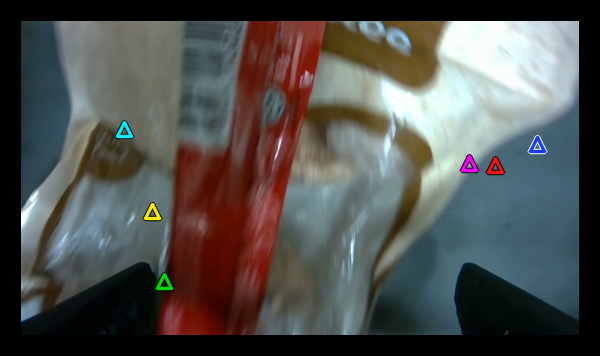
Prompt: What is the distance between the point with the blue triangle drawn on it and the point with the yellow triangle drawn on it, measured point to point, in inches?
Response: 5.9 inches

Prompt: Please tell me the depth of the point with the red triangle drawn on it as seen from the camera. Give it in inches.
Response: 4.4 inches

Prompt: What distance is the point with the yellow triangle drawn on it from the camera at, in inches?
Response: 4.0 inches

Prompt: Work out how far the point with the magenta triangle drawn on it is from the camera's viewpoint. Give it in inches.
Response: 4.3 inches

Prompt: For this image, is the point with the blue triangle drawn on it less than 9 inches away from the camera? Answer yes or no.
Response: yes

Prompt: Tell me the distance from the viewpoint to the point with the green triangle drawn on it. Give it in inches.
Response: 3.8 inches

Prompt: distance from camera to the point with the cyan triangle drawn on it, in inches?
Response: 4.0 inches

